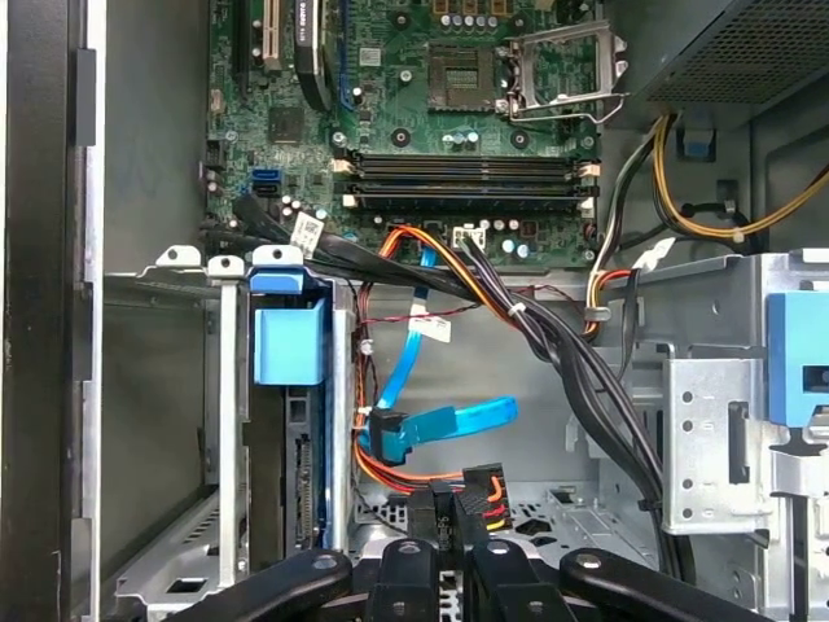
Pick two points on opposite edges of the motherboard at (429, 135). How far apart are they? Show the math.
Physical span: about 24.3 cm
Edge pixels: (209, 135), (597, 135)
Span in pixels = 597 - 209 = 388 px
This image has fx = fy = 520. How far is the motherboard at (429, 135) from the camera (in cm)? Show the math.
Distance = focal length * physical span / span in pixels = 520 * 24.3 / 388 = 32.6 cm
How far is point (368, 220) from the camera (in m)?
0.32
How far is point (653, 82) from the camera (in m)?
0.27
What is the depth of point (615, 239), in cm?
31.7
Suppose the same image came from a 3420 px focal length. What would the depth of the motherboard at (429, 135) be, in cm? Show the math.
Distance = focal length * physical span / span in pixels = 3420 * 24.3 / 388 = 214.2 cm
